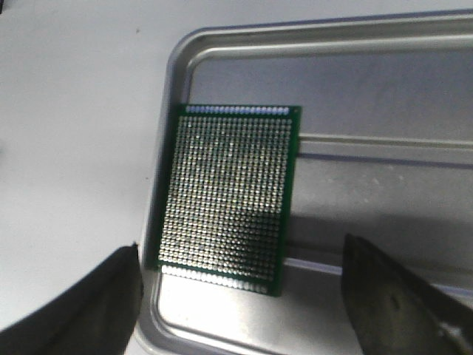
The gripper is lined up with the shallow silver-grey metal tray located at [381, 86] once it moves 6 centimeters to the right and 5 centimeters up.
The forward offset of the shallow silver-grey metal tray located at [381, 86] from the gripper's fingertips along the gripper's axis is 5 centimeters.
